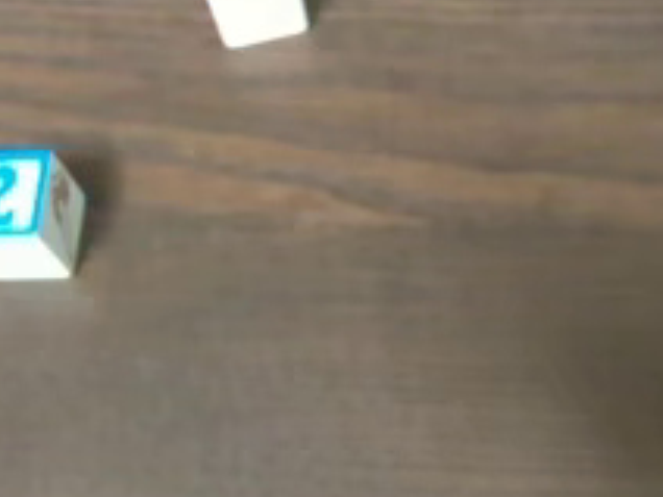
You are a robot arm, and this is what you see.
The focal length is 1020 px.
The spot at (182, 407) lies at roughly 0.302 m from the camera.
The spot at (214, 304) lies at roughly 0.315 m from the camera.
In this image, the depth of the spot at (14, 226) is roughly 0.301 m.
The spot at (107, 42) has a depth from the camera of 0.365 m.
